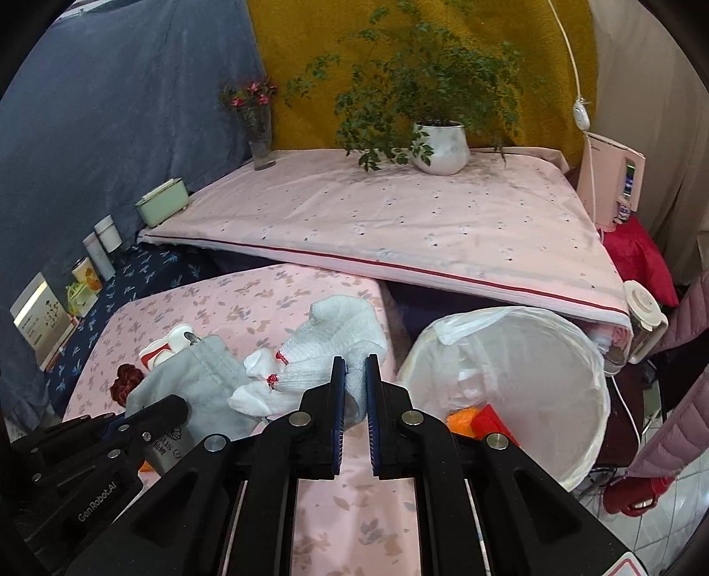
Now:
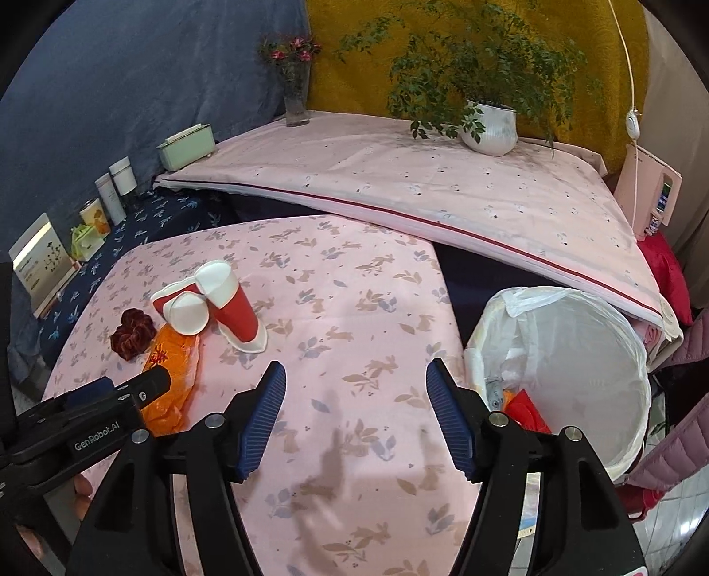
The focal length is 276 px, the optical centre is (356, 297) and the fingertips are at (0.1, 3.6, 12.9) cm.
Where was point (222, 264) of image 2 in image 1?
[185, 328]
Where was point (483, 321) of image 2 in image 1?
[412, 354]
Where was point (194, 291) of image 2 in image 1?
[169, 350]
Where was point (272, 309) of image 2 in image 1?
[236, 359]
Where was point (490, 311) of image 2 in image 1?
[420, 343]
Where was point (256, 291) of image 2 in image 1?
[223, 343]
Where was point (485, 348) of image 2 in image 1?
[423, 376]
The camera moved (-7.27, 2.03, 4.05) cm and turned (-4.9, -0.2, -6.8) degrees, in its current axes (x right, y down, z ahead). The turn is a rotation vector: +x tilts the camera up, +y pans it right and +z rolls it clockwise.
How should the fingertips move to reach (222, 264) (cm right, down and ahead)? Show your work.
In image 1: (185, 328)
Lens distortion: too large to triangulate
Depth ≈ 24.2 cm
Right of the camera ≈ -12.9 cm
Down from the camera ≈ -3.2 cm
From the fingertips = (right, down, depth) − fingertips = (-12.9, -3.2, 24.2) − (0.1, 3.6, 12.9) = (-13.0, -6.8, 11.3) cm
Is that point where the fingertips would close? no
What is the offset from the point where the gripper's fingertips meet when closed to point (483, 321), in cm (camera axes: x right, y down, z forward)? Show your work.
In image 1: (412, 354)
Lens distortion: too large to triangulate
Depth ≈ 26.0 cm
Right of the camera ≈ 13.1 cm
Down from the camera ≈ 2.4 cm
From the fingertips = (right, down, depth) − fingertips = (13.1, 2.4, 26.0) − (0.1, 3.6, 12.9) = (13.0, -1.2, 13.1) cm
Is that point where the fingertips would close? no
